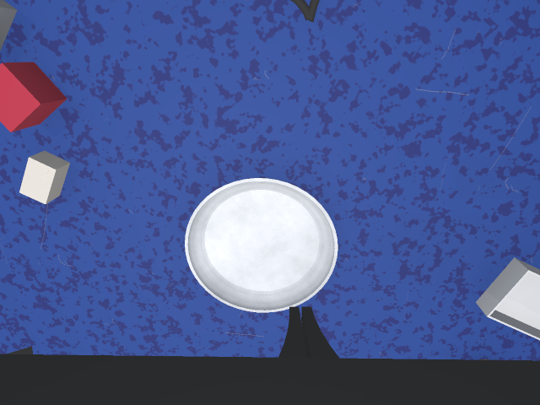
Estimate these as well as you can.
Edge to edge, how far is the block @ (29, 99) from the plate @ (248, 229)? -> Approx. 145 mm
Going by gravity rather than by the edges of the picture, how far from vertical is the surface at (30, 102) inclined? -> Approx. 89°
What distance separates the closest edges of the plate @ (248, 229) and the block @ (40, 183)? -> Approx. 123 mm
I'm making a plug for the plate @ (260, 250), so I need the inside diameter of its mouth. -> Approx. 140 mm
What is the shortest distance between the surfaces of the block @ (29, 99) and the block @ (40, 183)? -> Approx. 24 mm
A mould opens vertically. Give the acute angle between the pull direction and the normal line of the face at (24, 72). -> Approx. 90°
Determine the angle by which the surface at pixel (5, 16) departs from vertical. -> Approx. 0°
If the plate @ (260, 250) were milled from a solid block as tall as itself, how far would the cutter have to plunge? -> Approx. 14 mm
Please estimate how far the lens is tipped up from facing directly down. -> Approx. 22°
